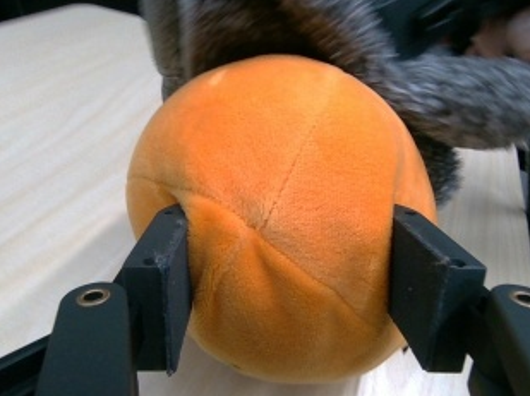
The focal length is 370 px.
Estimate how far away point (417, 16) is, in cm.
12.5
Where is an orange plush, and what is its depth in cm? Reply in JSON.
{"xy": [275, 148], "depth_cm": 8.7}
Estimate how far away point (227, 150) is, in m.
0.089
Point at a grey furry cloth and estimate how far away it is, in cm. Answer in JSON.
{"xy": [470, 102], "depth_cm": 12.0}
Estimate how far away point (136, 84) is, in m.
0.371
